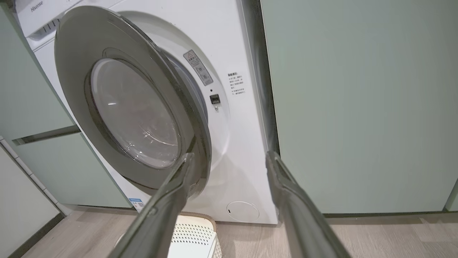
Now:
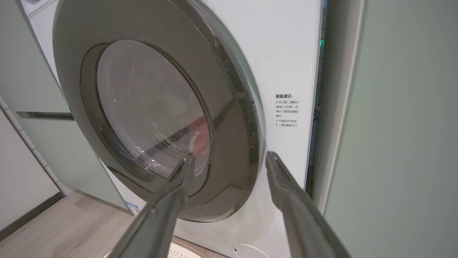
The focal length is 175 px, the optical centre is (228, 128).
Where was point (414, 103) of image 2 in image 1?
[305, 63]
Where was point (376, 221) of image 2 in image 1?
[314, 150]
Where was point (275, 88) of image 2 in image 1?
[226, 69]
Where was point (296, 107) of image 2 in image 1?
[241, 80]
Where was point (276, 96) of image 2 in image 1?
[228, 75]
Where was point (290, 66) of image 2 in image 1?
[231, 54]
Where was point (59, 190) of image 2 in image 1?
[59, 211]
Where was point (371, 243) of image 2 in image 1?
[317, 168]
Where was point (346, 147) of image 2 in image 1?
[278, 100]
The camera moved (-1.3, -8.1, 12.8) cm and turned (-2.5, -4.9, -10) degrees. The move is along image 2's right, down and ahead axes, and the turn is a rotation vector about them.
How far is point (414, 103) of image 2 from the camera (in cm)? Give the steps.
Same point in image 1: (305, 63)
Lens distortion: too large to triangulate
Depth ≈ 18.7 cm
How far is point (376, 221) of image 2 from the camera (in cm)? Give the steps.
Same point in image 1: (314, 150)
Lens distortion: too large to triangulate
Depth ≈ 27.6 cm
